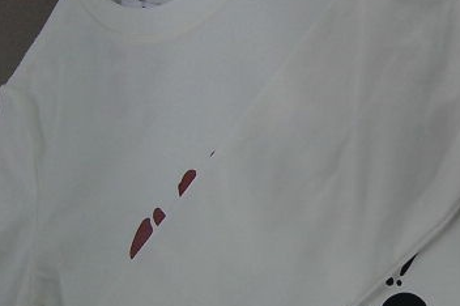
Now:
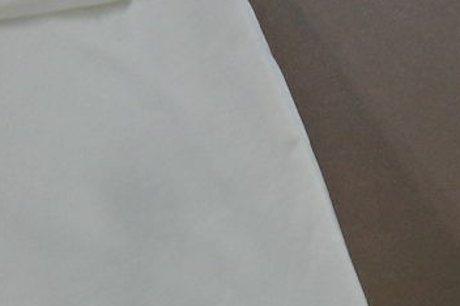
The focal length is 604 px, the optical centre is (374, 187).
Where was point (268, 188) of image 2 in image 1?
out of view
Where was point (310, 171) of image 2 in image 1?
out of view
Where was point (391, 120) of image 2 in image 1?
out of view
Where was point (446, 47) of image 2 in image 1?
out of view
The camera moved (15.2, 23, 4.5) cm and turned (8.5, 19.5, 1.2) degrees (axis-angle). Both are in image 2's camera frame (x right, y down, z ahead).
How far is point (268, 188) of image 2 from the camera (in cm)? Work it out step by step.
In image 1: out of view, so can't triangulate
Estimated depth ≈ 21.1 cm
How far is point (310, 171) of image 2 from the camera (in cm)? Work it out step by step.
In image 1: out of view, so can't triangulate
Estimated depth ≈ 21.0 cm
